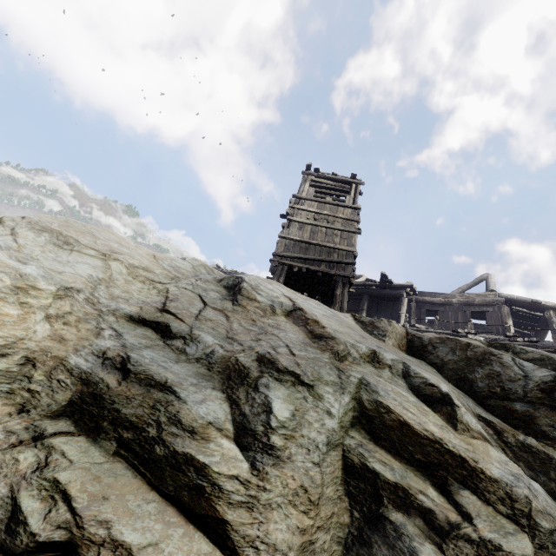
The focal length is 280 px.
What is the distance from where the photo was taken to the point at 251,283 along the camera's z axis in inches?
181

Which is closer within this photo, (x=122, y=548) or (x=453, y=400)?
(x=122, y=548)

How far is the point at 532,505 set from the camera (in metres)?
2.87

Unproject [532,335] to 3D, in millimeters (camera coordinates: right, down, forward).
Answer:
(16239, 3692, 17766)

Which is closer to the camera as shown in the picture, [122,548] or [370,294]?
[122,548]

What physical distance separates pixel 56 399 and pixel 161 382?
3.18ft

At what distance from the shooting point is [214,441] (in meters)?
2.46

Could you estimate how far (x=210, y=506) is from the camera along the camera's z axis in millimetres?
2279

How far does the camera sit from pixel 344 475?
3.04 meters

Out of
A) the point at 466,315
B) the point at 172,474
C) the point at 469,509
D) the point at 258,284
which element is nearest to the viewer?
the point at 172,474

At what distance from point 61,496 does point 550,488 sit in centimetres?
601

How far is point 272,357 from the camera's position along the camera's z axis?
3.07 meters

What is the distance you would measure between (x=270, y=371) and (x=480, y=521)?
2.50 m

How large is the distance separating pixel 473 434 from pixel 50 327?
475cm

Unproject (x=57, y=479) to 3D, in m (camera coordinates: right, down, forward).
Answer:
(-1.71, 1.56, 2.16)

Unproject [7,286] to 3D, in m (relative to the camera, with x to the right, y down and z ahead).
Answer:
(-2.52, 0.08, 2.58)

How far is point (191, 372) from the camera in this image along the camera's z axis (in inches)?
118

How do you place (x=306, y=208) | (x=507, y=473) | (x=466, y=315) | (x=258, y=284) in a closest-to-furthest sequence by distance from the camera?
(x=507, y=473) → (x=258, y=284) → (x=306, y=208) → (x=466, y=315)

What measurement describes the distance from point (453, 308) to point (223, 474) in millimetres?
18446

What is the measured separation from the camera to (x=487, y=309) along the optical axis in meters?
15.9

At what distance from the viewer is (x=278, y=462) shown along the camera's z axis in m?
2.54

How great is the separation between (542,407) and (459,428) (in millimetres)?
2528

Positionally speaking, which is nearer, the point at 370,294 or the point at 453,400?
the point at 453,400
